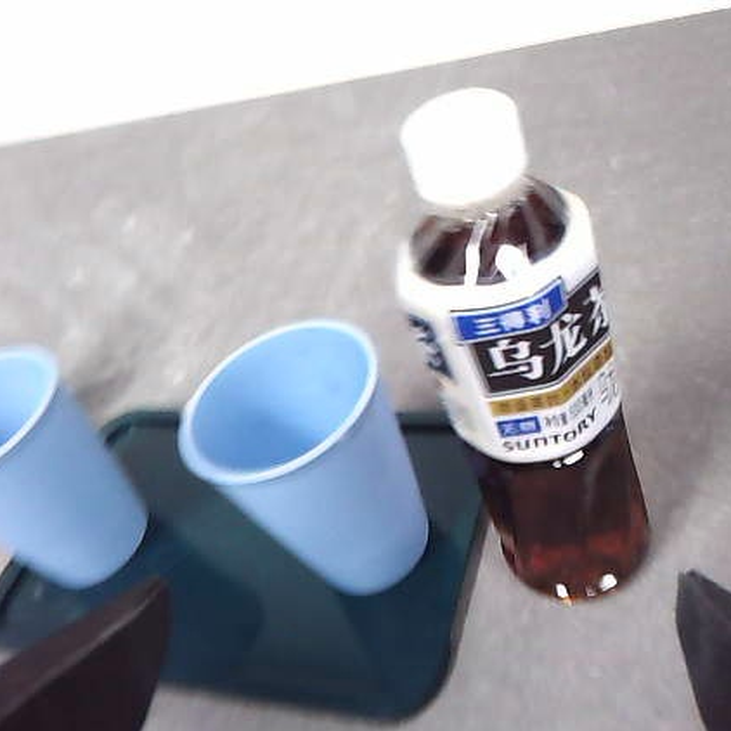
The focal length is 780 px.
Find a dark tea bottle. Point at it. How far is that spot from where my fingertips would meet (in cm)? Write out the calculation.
Where the fingertips would meet: at (428, 601), depth: about 12.3 cm
Dark tea bottle: at (530, 345), depth: about 22.8 cm
Forward = object depth - fingertip depth = 22.8 - 12.3 = 10.5 cm
Right of the fingertips: about 3.1 cm
Down from the fingertips: about -5.0 cm
Distance = sqrt(forward^2 + right^2 + down^2) = sqrt(10.5^2 + 3.1^2 + (-5.0)^2) = 12.0 cm
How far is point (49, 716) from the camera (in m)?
0.09
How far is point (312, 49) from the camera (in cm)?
71.6
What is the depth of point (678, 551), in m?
0.33
